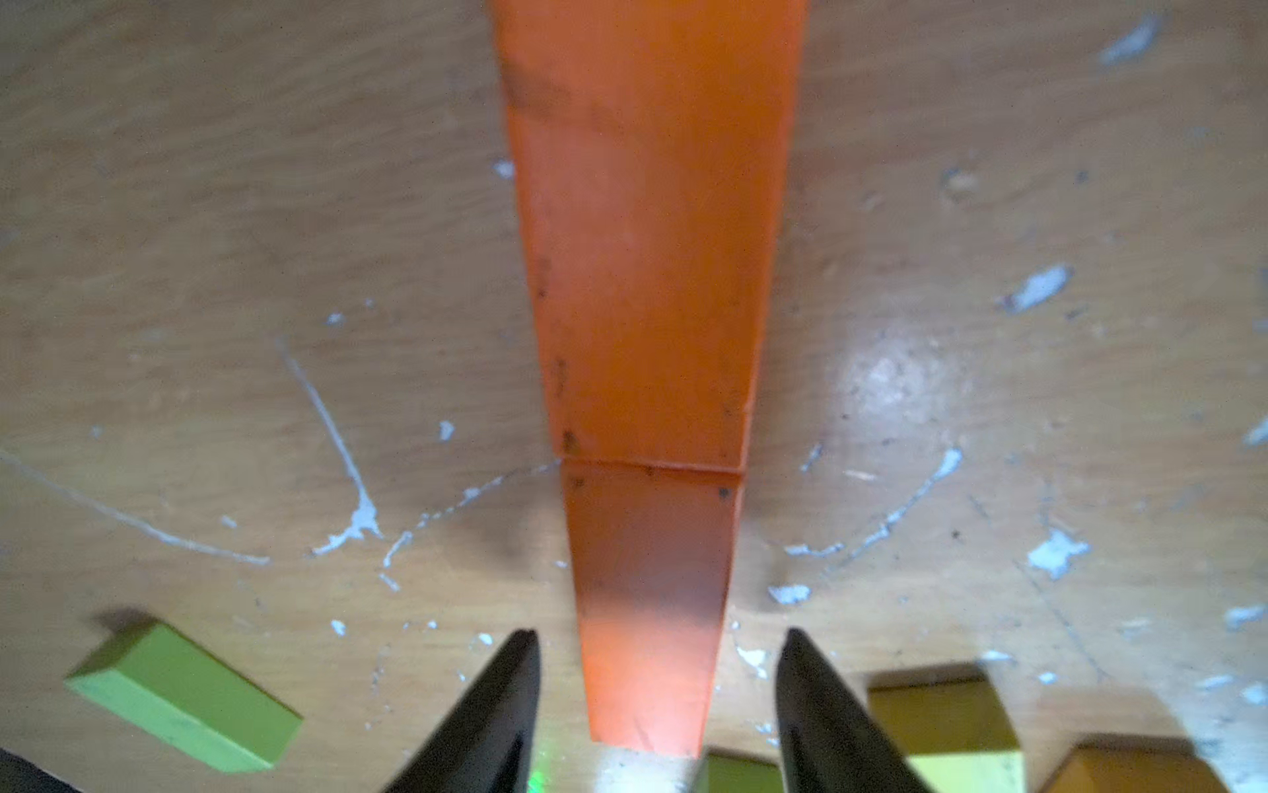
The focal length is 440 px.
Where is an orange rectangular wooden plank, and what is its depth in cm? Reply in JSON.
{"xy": [649, 519], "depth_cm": 7.7}
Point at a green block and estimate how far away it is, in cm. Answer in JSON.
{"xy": [147, 675], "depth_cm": 13.3}
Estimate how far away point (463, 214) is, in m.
0.063
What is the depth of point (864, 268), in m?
0.062
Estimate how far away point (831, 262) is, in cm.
6.2
